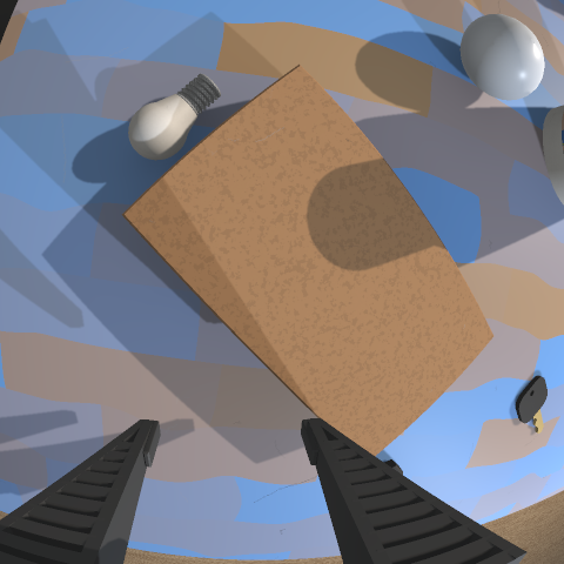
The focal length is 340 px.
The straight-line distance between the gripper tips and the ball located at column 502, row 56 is 181 millimeters.
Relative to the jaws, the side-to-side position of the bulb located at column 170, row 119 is 19 millimeters left.
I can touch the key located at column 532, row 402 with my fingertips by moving 187 millimeters right, 33 millimeters down and 29 millimeters forward.
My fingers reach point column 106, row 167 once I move 47 millimeters left, 90 millimeters up and 30 millimeters forward.
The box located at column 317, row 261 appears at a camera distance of 102 millimeters.
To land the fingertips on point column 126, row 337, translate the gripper 41 millimeters left, 23 millimeters up and 27 millimeters forward.
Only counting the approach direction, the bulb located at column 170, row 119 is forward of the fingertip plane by 12 millimeters.
